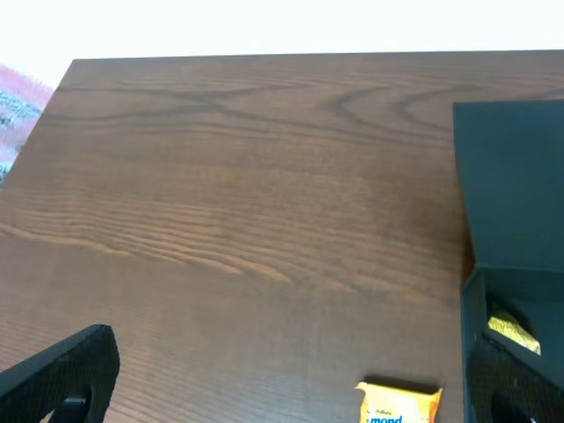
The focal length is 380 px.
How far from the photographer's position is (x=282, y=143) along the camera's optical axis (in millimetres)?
520

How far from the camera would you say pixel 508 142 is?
43.8cm

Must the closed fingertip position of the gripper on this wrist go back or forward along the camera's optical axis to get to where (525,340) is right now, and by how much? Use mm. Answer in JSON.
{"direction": "forward", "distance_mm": 236}

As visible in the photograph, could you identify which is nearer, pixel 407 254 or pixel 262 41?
pixel 407 254

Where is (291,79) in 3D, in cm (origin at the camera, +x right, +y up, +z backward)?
(1.5, 19.6, -56.7)

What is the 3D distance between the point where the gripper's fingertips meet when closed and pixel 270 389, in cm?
33.1

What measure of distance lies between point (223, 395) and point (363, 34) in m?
0.495

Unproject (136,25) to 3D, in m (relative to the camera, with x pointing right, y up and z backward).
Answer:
(-0.236, 0.303, -0.622)

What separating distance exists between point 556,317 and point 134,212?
508 millimetres

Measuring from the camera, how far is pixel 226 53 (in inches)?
24.71

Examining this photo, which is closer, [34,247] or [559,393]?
[559,393]

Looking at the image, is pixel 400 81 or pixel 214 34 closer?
pixel 400 81

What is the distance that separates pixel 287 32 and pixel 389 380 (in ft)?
1.578

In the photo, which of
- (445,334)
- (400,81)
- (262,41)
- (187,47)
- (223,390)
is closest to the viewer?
(445,334)

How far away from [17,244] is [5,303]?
0.285 feet

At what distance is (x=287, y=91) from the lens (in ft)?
1.834

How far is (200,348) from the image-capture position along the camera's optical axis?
42.7cm

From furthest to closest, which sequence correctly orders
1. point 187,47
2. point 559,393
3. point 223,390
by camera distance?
1. point 187,47
2. point 223,390
3. point 559,393

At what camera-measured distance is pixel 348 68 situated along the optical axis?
1.803 ft

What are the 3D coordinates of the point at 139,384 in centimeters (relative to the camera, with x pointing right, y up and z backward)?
(-15.9, -19.4, -42.7)

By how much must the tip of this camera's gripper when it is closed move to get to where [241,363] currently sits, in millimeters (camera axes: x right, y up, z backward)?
(-44, -129, -314)

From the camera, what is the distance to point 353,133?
500 mm

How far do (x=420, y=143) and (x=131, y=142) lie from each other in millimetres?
423

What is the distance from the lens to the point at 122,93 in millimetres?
648

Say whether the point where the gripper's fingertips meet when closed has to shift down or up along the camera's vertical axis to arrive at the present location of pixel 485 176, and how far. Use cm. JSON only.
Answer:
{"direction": "up", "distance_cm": 7.2}

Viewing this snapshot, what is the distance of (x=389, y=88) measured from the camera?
1.694ft

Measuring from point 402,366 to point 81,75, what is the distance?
2.316ft
